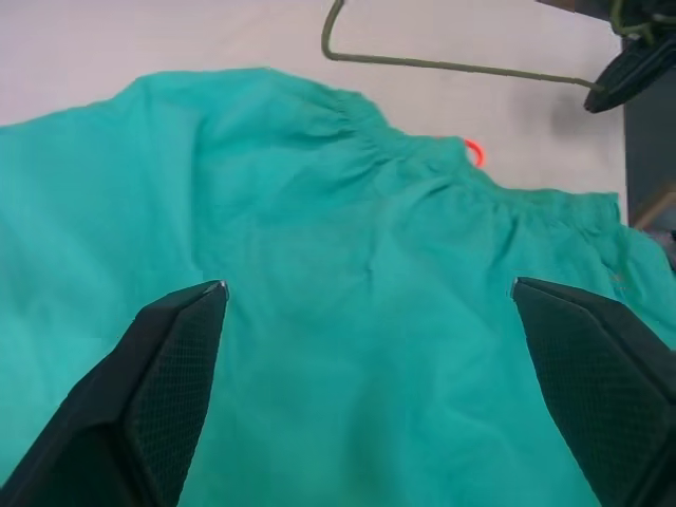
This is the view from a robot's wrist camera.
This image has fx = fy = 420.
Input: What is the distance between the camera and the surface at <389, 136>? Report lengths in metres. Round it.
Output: approx. 0.30 metres
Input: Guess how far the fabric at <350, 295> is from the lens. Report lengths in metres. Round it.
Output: approx. 0.20 metres
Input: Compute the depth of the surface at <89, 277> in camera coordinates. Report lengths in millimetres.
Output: approx. 192 millimetres
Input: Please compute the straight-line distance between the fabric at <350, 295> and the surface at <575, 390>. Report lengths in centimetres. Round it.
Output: approx. 13 centimetres
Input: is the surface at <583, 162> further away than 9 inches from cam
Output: yes
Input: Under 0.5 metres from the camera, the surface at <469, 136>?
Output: yes
